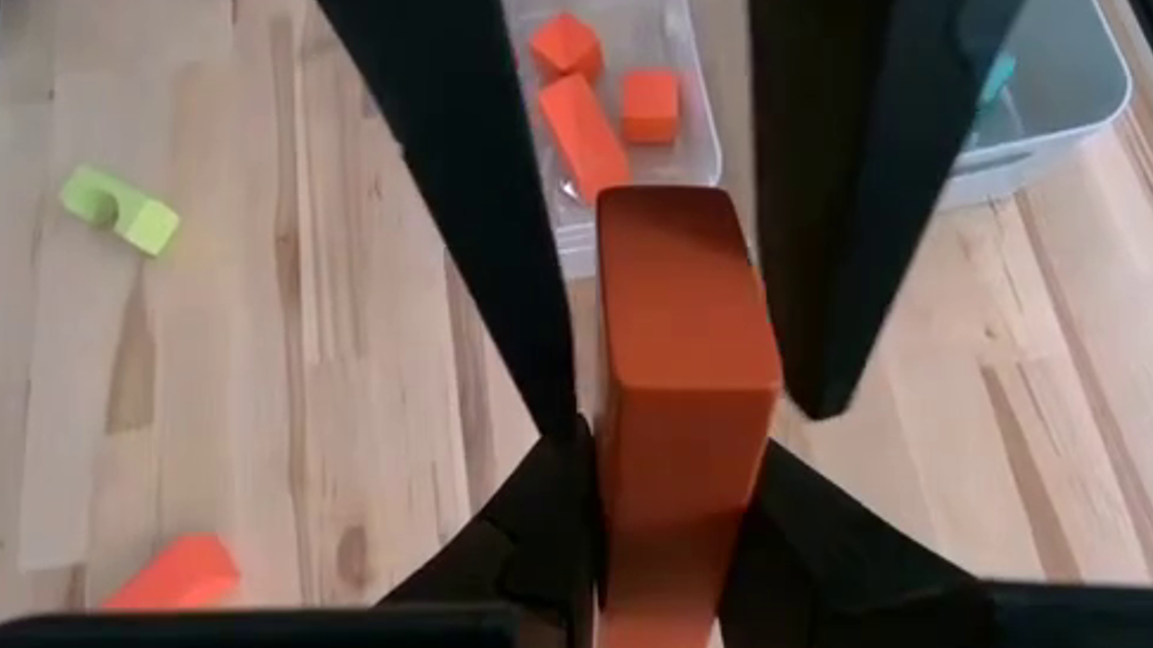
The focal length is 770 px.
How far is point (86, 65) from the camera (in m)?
0.533
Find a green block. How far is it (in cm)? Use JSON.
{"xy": [107, 202], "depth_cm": 46.2}
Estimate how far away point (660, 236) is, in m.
0.078
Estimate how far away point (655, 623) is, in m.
0.095
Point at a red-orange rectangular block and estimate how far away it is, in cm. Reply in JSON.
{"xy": [691, 352], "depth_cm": 6.8}
